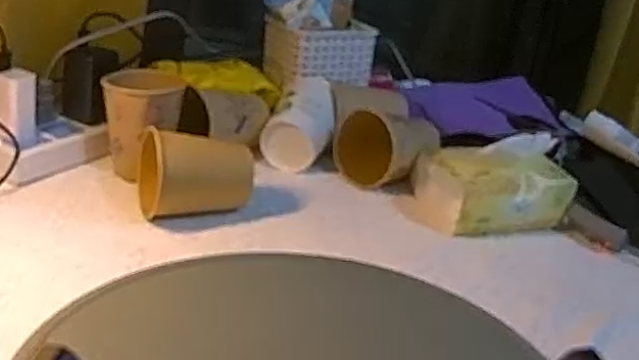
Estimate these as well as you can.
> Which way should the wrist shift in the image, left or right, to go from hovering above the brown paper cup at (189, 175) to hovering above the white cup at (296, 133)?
right
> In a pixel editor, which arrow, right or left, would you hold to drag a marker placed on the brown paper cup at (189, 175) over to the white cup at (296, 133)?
right
